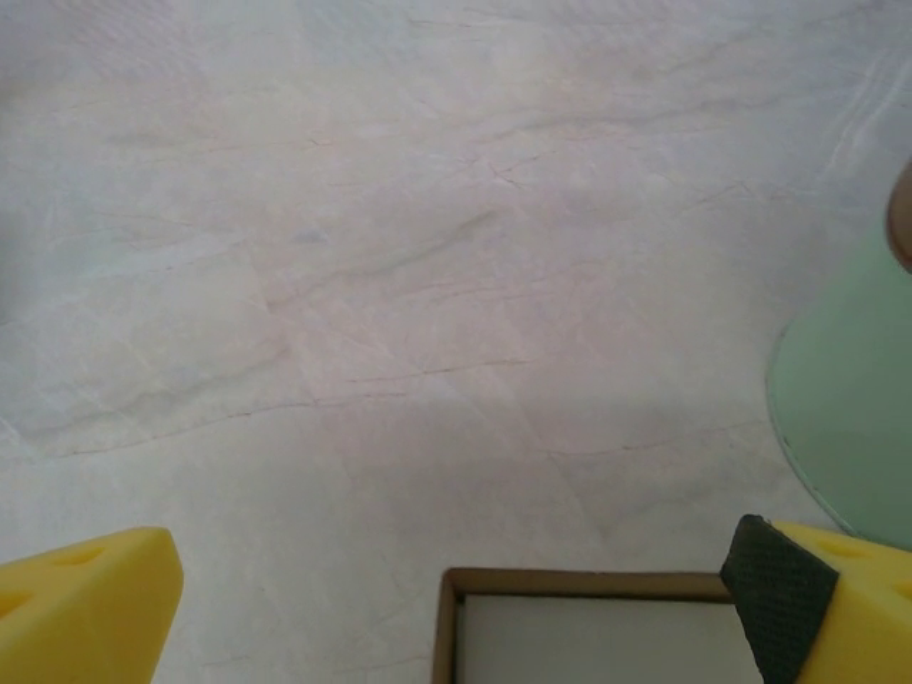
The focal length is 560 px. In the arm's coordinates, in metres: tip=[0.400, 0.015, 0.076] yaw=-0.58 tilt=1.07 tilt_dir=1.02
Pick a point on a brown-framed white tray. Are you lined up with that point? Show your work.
Brown-framed white tray: pixel (569, 582)
Where the gripper would land, going straight down: (472, 618)
Offset right in the image ≈ 0.027 m
Offset up in the image ≈ 0.008 m
Image right, in the arm's axes = (cos(yaw), sin(yaw)) = (cos(-0.58), sin(-0.58)) = (0.836, -0.548)
Image up, in the arm's axes = (-sin(yaw), cos(yaw)) = (0.548, 0.836)
Move = offset right × image right + offset up × image up = 0.027 × (0.836, -0.548) + 0.008 × (0.548, 0.836) = (0.027, -0.008) m
Goal = tip + move = (0.400, 0.015) + (0.027, -0.008) = (0.427, 0.007) m
Distance to move = √(0.027² + (-0.008)²) = 0.028 m
Lined up (within 0.02 m)? 0.028 ≥ 0.02, so no
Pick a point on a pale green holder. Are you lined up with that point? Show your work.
Pale green holder: pixel (855, 385)
Where the gripper would land, going straight down: (472, 618)
Offset right in the image ≈ 0.100 m
Offset up in the image ≈ 0.046 m
Image right, in the arm's axes = (cos(yaw), sin(yaw)) = (cos(-0.58), sin(-0.58)) = (0.836, -0.548)
Image up, in the arm's axes = (-sin(yaw), cos(yaw)) = (0.548, 0.836)
Move = offset right × image right + offset up × image up = 0.100 × (0.836, -0.548) + 0.046 × (0.548, 0.836) = (0.109, -0.016) m
Goal = tip + move = (0.400, 0.015) + (0.109, -0.016) = (0.509, -0.001) m
Distance to move = √(0.109² + (-0.016)²) = 0.110 m
Lined up (within 0.02 m)? 0.110 ≥ 0.02, so no
